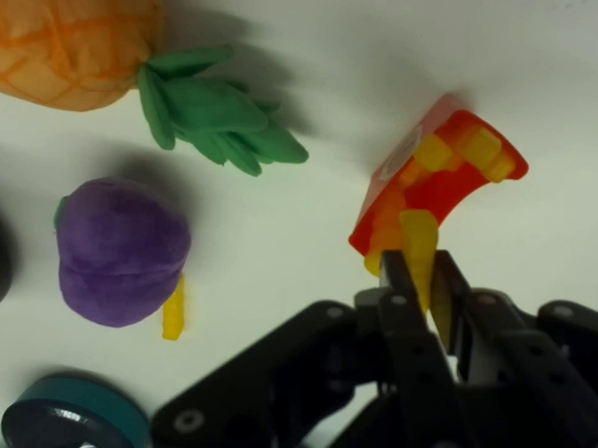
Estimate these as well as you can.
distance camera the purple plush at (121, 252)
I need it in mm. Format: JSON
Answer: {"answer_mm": 232}
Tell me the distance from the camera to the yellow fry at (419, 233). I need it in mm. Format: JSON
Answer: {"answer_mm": 159}
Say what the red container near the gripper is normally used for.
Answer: Holding french fries
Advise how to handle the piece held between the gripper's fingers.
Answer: Keep a light but steady grip on it so it doesn't slip or get squashed.
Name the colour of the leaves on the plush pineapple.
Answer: The leaves are green.
